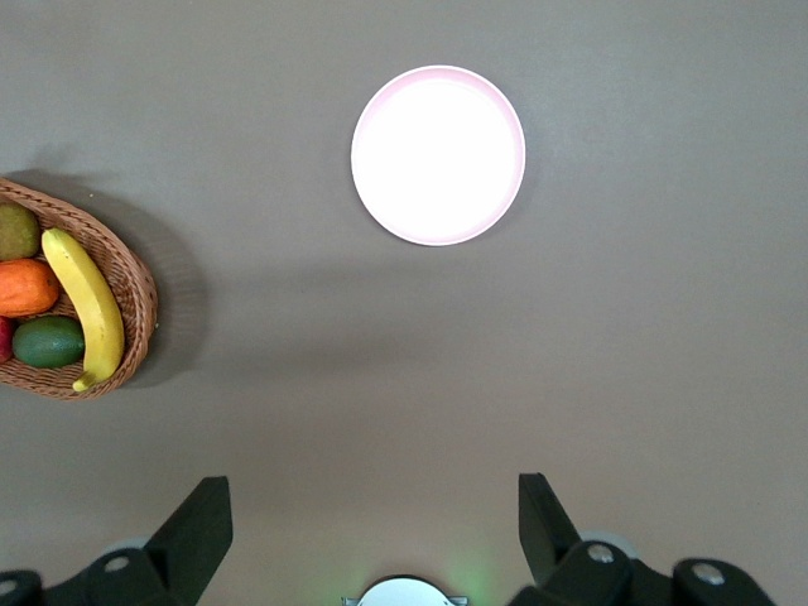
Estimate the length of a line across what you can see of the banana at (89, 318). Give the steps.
True size ≈ 17.5 cm
Edge pixels: (72, 238), (103, 382)
Apparent size = √((103 - 72)² + (382 - 238)²) = 147 px
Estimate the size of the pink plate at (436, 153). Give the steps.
True size ≈ 19.9 cm
Edge pixels: (430, 65), (446, 245)
Apparent size = √((446 - 430)² + (245 - 65)²) = 181 px
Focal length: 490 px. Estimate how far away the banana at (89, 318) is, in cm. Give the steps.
Distance = focal length × true size / apparent size = 490 × 17.5 / 147 = 58.3 cm
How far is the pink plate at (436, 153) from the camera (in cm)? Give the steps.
Distance = focal length × true size / apparent size = 490 × 19.9 / 181 = 53.9 cm
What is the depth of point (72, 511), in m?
0.72
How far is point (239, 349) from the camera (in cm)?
64.5
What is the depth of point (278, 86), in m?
0.56
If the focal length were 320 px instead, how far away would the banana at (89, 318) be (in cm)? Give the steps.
Distance = focal length × true size / apparent size = 320 × 17.5 / 147 = 38.1 cm
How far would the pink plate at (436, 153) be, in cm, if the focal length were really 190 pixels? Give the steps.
Distance = focal length × true size / apparent size = 190 × 19.9 / 181 = 20.9 cm
